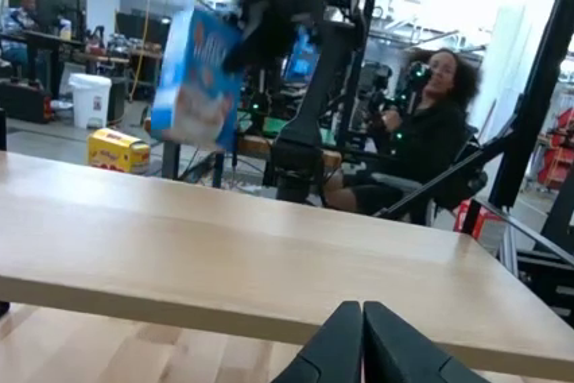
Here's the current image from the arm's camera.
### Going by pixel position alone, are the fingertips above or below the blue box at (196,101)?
below

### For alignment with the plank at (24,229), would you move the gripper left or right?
left

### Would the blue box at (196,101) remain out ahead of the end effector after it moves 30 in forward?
no

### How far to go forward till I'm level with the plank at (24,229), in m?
around 0.109 m

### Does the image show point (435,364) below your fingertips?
yes

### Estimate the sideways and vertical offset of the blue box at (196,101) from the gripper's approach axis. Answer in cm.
left: 14.6 cm; up: 4.3 cm

